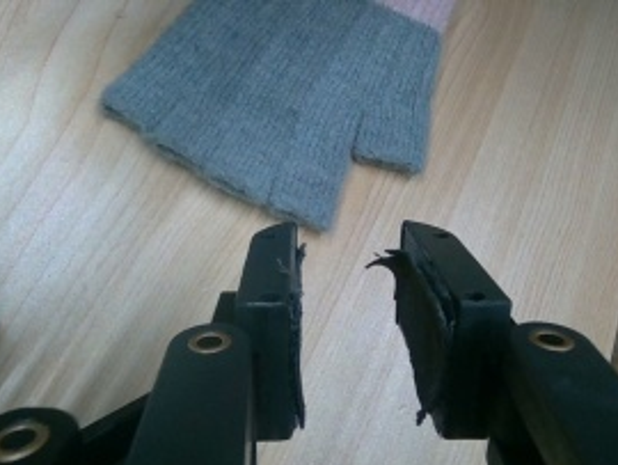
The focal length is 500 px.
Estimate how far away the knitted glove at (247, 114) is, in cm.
19.9
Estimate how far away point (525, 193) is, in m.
0.212
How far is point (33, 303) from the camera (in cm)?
15.2
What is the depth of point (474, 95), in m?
0.222
